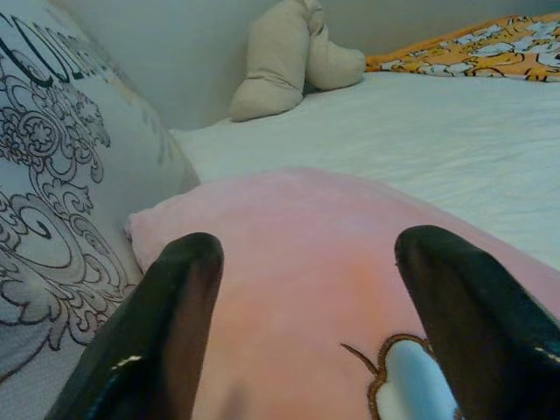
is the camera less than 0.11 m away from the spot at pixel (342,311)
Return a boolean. False
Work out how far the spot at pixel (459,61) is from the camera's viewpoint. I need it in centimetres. 106.3 cm.
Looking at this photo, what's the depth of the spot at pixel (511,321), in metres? 0.061 m.
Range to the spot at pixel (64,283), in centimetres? 17.5 cm.
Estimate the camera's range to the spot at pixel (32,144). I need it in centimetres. 22.4 cm.
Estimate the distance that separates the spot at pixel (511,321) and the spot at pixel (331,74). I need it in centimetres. 115.5 cm.
